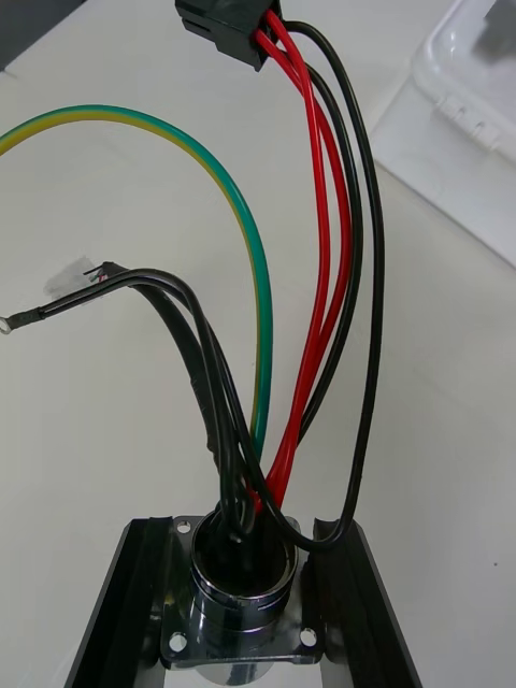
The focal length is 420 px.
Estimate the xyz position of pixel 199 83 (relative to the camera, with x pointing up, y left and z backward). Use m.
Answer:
(0.206, 0.044, -0.333)

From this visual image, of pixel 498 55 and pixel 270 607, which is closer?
pixel 270 607

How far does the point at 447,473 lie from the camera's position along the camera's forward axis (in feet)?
0.990

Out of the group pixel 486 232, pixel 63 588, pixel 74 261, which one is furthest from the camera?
pixel 486 232

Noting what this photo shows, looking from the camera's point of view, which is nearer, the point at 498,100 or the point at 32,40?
the point at 498,100

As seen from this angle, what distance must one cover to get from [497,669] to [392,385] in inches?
7.83

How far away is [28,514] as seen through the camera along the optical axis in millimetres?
248

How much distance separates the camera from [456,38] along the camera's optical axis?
25.8 cm

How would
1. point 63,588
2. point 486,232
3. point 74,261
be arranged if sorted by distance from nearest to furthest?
point 63,588 → point 74,261 → point 486,232

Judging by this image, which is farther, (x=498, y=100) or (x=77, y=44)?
(x=77, y=44)

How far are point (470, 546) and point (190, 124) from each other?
14.66 inches

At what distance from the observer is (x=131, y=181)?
0.997 ft

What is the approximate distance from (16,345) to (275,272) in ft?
0.593

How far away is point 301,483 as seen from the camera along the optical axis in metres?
0.282

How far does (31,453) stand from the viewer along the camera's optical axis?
25.6cm

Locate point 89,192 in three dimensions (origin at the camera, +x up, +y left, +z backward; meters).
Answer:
(0.106, 0.116, -0.296)

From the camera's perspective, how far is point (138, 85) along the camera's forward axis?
1.055 feet

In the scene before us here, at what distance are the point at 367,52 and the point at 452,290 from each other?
23.0 centimetres

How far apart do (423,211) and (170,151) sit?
0.683 feet

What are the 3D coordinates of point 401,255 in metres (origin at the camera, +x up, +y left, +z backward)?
(0.069, -0.117, -0.334)

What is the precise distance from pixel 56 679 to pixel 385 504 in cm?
22.2

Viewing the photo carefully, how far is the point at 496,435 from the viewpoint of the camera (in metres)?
0.316

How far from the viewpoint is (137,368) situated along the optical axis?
278mm
